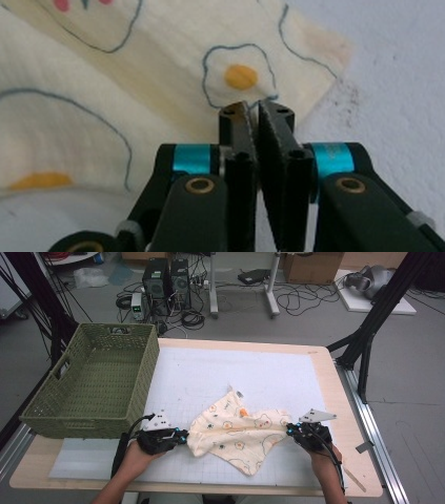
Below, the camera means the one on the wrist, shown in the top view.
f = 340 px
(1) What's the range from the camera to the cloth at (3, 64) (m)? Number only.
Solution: 0.115
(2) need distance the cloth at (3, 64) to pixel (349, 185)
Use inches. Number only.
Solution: 4.6
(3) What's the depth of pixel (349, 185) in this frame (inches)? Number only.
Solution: 2.8
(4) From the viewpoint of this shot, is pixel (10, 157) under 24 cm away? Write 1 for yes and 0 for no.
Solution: 1
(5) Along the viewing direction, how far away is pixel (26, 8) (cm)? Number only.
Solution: 14.1
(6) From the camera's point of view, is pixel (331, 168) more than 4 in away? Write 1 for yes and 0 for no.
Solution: 0
